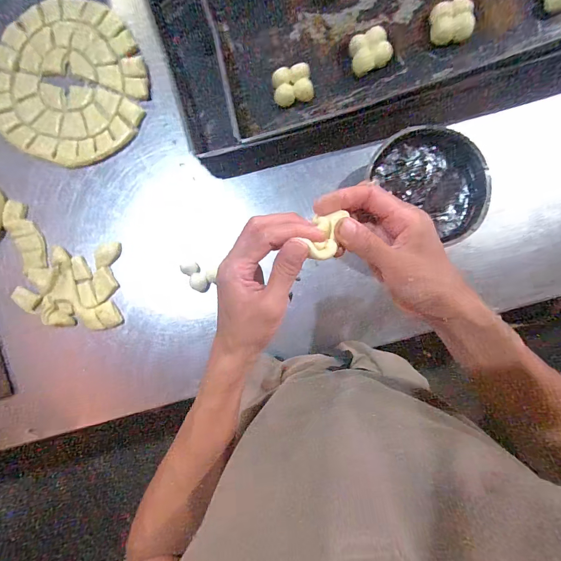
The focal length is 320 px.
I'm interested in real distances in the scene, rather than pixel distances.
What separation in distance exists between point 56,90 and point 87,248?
0.960ft

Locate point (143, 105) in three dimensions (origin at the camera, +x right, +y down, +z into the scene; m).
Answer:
(-0.252, -0.318, 0.611)

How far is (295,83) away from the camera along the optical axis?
0.585m

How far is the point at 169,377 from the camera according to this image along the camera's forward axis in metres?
0.568

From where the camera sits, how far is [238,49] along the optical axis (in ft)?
1.905

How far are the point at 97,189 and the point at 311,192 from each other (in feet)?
1.276

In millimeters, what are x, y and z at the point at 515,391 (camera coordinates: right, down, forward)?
(208, 100, 286)

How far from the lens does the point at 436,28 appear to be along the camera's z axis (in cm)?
55.4

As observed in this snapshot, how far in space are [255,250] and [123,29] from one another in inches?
23.34

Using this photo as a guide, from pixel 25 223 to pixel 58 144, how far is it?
0.157 m

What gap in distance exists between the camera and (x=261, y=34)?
23.29 inches

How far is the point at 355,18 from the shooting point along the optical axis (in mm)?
605

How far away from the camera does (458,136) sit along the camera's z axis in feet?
1.784

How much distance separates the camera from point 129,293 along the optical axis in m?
0.598

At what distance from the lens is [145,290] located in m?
0.599

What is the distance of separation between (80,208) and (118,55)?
28.3 cm

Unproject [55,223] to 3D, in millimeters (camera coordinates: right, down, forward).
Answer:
(-411, -102, 588)

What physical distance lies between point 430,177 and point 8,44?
78.9 cm
